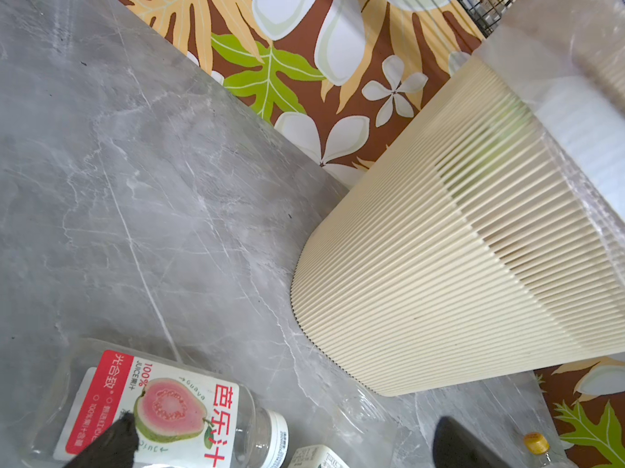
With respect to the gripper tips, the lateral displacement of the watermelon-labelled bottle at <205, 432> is 48 mm left.
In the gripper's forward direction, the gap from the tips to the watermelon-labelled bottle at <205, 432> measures 62 mm.
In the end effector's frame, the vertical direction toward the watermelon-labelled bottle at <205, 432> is down.
